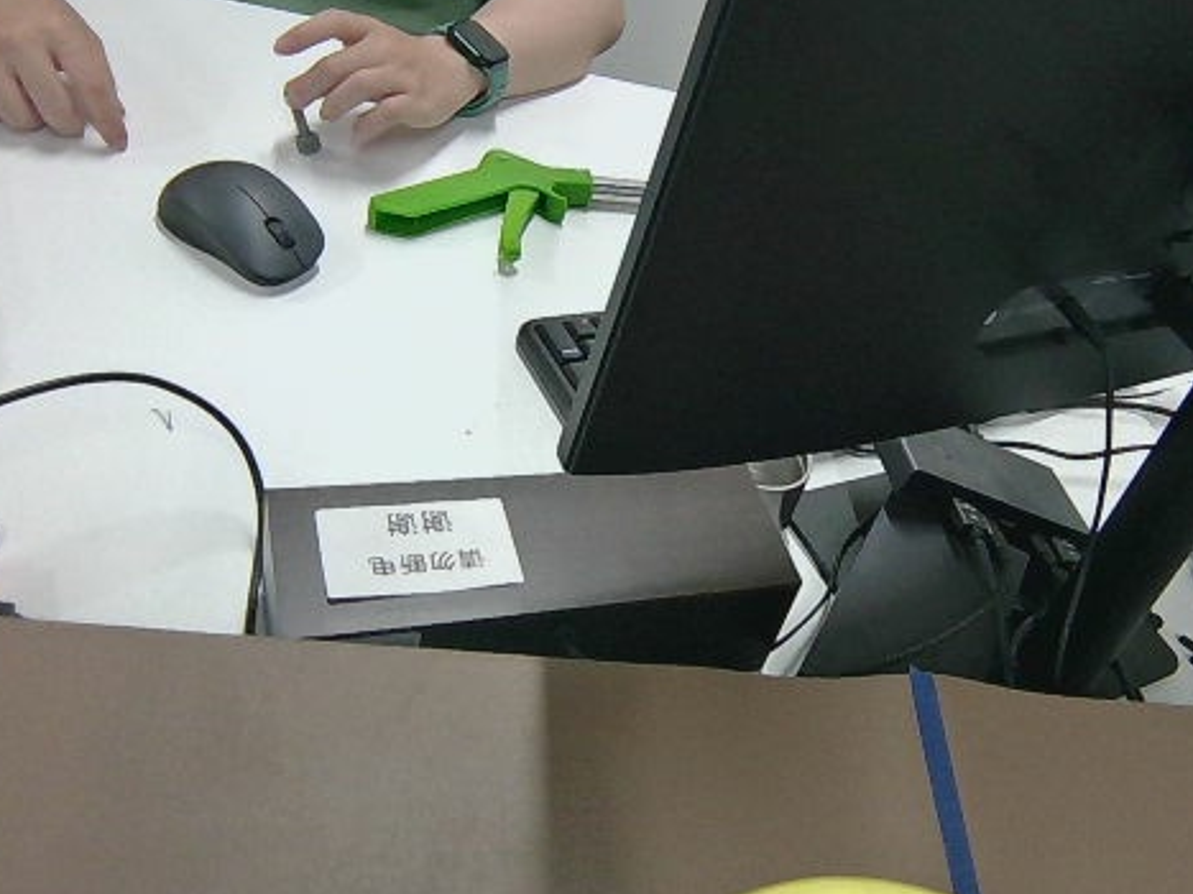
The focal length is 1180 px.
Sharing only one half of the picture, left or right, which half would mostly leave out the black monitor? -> Left.
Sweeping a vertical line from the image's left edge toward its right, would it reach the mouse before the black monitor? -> Yes.
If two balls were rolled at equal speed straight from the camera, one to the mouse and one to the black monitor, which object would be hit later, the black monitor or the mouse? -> The mouse.
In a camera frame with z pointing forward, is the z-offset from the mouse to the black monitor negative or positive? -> Negative.
